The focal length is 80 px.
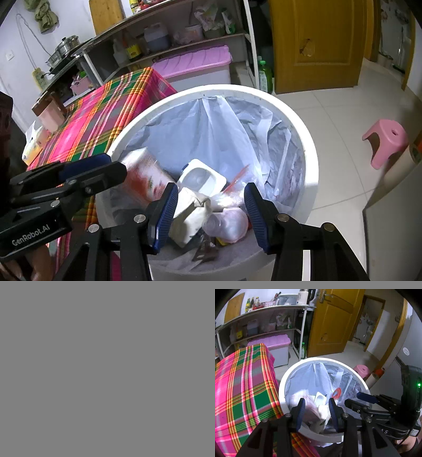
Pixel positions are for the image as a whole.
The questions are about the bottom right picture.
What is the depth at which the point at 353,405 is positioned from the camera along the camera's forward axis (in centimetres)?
13.2

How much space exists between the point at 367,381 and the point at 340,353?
850mm

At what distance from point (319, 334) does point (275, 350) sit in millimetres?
599

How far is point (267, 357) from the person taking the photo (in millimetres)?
244

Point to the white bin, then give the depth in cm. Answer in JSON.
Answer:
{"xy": [282, 387], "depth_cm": 15.8}

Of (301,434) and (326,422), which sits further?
(326,422)

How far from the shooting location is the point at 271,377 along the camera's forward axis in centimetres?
18.7

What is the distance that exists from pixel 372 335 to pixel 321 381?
239.7 cm

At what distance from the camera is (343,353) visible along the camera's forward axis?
5.021 feet

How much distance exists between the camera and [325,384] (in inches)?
12.36

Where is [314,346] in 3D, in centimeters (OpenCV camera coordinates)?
(-3.7, -45.9, 103.8)

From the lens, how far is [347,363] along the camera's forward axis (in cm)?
129.8

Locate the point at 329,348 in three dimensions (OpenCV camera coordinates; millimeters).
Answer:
(183, -508, 1215)

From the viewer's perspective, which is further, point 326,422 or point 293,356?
point 293,356

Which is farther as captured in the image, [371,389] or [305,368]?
[371,389]

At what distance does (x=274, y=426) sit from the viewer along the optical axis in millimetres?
62

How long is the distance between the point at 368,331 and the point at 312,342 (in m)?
3.18

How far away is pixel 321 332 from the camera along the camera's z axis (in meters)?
0.92
